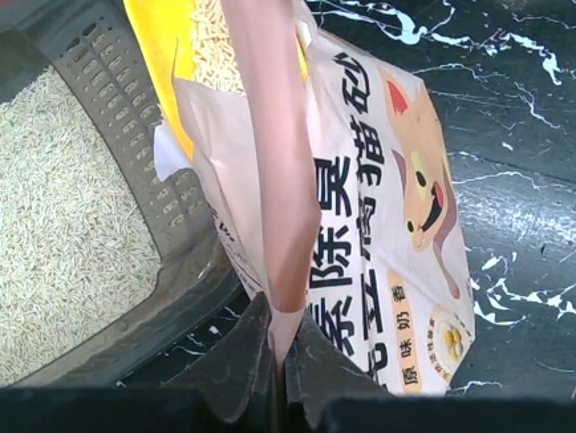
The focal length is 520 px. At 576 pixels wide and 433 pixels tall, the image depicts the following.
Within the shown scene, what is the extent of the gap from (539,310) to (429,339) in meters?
0.171

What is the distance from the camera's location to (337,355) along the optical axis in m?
0.096

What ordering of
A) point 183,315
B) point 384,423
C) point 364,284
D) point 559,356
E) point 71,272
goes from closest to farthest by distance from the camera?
point 384,423
point 364,284
point 183,315
point 559,356
point 71,272

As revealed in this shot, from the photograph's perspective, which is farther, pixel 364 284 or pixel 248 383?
pixel 364 284

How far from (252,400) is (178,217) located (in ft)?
0.849

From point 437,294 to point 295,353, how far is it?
0.533 feet

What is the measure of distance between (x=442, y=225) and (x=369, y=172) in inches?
3.40

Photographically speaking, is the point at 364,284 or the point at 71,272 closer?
the point at 364,284

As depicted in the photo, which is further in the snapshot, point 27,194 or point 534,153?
point 27,194

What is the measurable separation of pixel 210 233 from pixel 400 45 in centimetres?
20.1

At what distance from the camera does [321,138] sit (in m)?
0.180

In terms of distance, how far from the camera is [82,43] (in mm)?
344

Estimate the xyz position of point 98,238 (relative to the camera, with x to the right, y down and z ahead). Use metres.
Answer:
(-0.144, 0.017, 0.393)

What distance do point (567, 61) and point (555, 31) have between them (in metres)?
0.023

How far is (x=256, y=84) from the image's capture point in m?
0.090

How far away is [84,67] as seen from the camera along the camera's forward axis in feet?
1.135

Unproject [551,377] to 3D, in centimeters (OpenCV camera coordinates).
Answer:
(18.2, 11.1, 35.1)

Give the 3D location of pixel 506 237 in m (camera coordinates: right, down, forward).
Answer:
(0.153, 0.015, 0.362)

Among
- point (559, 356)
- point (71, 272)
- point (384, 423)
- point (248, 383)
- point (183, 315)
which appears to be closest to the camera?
point (384, 423)

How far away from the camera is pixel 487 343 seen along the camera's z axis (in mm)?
360

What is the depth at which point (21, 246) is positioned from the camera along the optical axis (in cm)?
40.8

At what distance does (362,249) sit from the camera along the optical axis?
0.194 meters

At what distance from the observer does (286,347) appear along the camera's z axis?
101 mm
